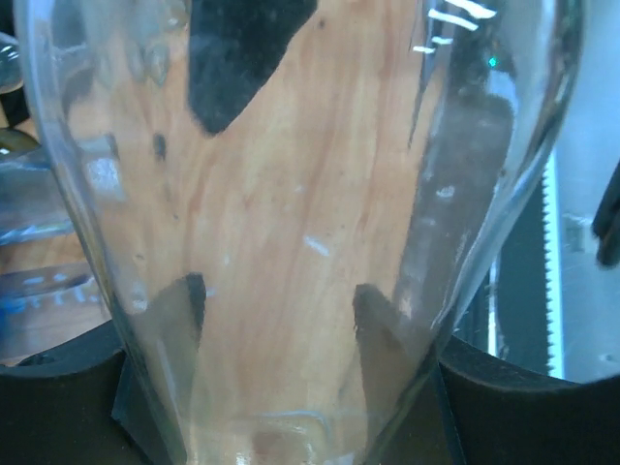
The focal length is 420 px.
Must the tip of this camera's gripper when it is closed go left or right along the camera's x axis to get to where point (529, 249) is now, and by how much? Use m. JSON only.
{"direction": "right", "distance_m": 0.238}

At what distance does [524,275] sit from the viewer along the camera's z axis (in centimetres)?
43.7

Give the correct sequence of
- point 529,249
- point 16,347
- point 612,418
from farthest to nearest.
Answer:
1. point 529,249
2. point 16,347
3. point 612,418

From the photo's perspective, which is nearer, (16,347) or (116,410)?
(116,410)

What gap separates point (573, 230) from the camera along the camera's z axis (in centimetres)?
45.8

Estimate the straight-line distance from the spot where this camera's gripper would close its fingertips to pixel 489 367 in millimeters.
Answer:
83

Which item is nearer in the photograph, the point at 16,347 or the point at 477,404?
the point at 477,404

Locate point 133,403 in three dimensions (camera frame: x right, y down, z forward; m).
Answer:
(-0.034, 0.033, 0.077)

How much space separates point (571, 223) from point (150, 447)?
0.490 meters

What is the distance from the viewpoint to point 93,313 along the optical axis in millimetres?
358

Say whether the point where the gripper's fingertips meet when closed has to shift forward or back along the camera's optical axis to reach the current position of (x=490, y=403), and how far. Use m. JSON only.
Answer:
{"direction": "back", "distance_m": 0.095}

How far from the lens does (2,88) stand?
37.5 cm

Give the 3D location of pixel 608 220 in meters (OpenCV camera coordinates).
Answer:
(0.046, -0.002, 0.067)

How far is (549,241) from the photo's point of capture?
0.452 metres

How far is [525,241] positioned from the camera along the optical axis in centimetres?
45.1

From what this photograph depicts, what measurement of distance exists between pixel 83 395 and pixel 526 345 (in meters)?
0.432

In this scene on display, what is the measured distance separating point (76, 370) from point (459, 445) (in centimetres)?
6.0

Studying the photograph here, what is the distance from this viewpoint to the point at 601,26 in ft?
1.836

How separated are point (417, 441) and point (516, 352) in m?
0.378

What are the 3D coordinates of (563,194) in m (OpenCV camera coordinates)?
(0.277, -0.042, 0.475)

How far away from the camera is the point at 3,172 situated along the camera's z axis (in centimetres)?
28.2

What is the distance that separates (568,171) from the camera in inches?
19.11

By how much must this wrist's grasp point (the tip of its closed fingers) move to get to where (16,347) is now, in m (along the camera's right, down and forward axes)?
(-0.241, 0.079, 0.190)

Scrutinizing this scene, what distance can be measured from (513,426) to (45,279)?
1.343ft

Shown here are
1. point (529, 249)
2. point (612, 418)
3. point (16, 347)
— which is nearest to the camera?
point (612, 418)

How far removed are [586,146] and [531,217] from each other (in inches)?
4.75

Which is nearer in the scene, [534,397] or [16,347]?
[534,397]
